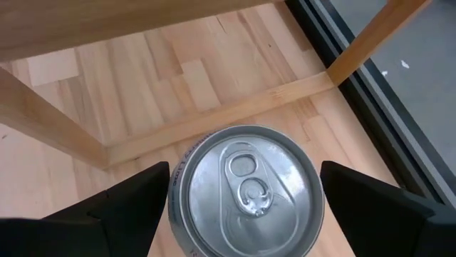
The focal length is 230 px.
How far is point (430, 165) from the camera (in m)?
0.22
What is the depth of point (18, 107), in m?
0.09
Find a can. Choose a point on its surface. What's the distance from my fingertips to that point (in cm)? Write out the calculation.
Where the fingertips would meet: pixel (249, 168), depth ≈ 10.9 cm
Can: pixel (246, 199), depth ≈ 8.3 cm
Forward = object depth - fingertip depth = 8.3 - 10.9 = -2.6 cm
Right of the fingertips ≈ -0.4 cm
Down from the fingertips ≈ 0.7 cm
Straight-line distance = √(forward² + right² + down²) = √((-2.6)² + (-0.4)² + 0.7²) = 2.7 cm
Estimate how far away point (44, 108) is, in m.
0.11
